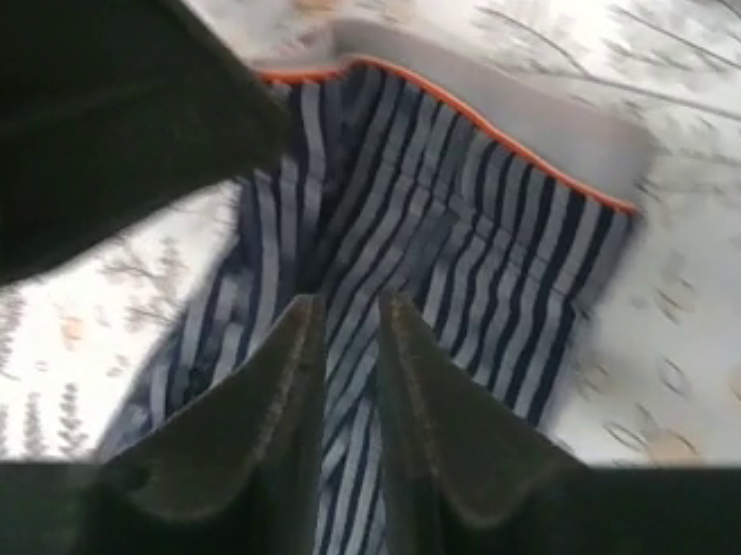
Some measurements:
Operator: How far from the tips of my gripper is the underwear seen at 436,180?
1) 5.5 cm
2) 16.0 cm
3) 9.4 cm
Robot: 3
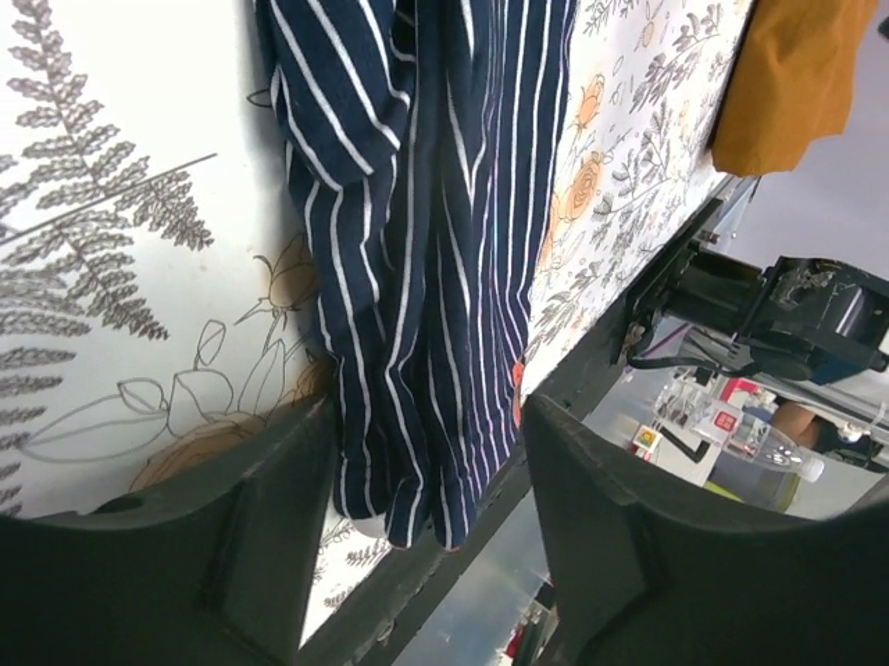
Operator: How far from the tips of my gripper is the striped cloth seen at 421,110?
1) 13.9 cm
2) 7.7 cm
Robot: 2
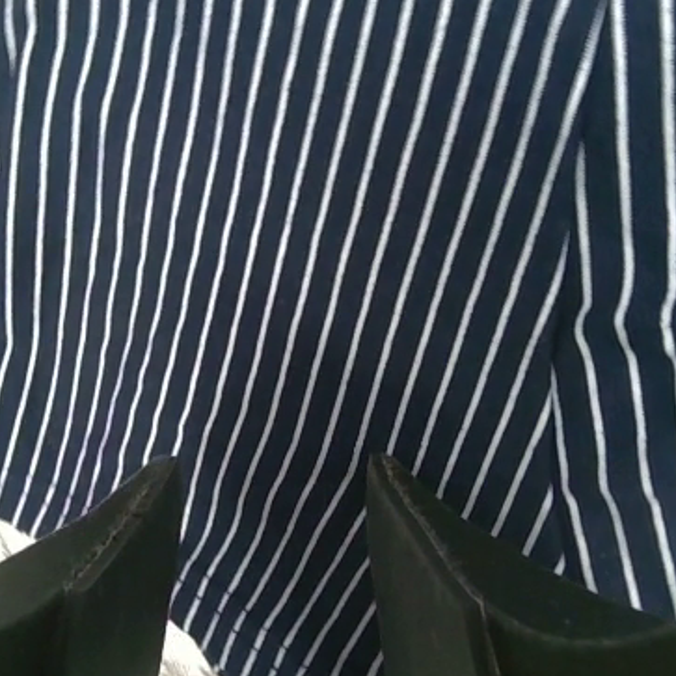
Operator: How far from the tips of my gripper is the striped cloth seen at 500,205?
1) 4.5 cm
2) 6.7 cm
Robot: 2
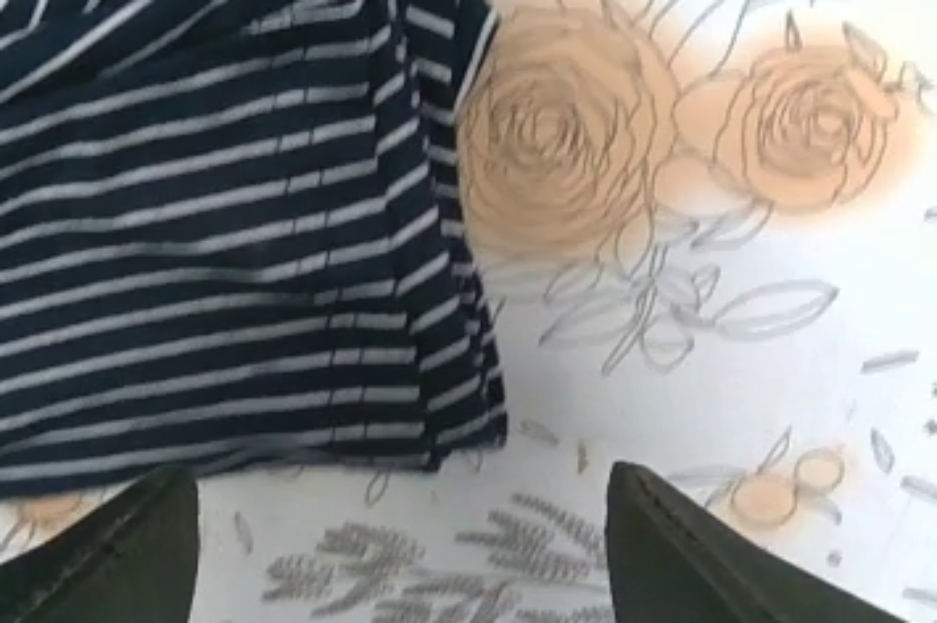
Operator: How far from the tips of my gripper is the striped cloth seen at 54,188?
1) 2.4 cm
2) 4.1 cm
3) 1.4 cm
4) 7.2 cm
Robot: 4
